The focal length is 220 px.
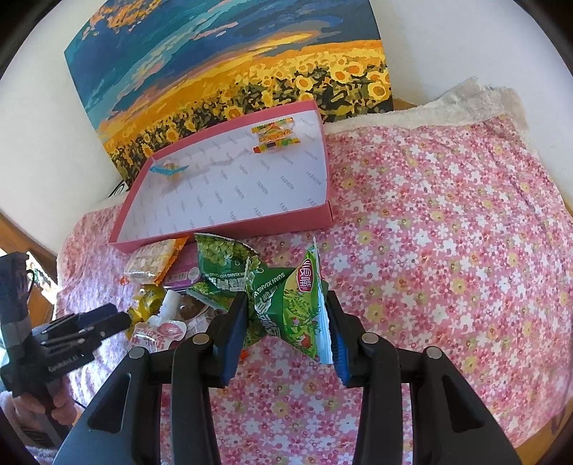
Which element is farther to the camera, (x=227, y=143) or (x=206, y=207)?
(x=227, y=143)

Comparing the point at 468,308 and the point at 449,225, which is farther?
the point at 449,225

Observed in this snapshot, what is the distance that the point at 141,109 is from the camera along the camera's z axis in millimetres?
246

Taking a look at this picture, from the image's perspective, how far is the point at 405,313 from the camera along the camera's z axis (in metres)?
0.131

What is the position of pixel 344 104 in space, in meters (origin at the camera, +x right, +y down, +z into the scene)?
(0.075, -0.179, 0.244)

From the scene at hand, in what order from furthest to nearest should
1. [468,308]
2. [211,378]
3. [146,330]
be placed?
[146,330], [468,308], [211,378]

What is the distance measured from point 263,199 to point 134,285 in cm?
19.3

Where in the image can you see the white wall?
(465, 43)

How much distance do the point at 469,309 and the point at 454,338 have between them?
0.024 meters

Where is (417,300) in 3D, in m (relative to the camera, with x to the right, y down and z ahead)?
(0.092, 0.043, 0.132)

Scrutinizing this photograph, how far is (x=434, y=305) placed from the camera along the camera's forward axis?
0.125m

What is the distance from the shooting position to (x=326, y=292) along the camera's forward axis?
4.00 inches

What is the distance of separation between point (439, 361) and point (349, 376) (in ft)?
0.113

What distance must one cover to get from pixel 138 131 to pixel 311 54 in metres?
0.293

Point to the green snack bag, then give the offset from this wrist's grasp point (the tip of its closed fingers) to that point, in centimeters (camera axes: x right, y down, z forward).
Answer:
(286,304), offset (-0.1, -0.8, -3.4)

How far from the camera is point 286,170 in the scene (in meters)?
0.223

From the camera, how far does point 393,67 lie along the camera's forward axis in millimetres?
214

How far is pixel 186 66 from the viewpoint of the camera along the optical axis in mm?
207

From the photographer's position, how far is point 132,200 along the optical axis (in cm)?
26.8
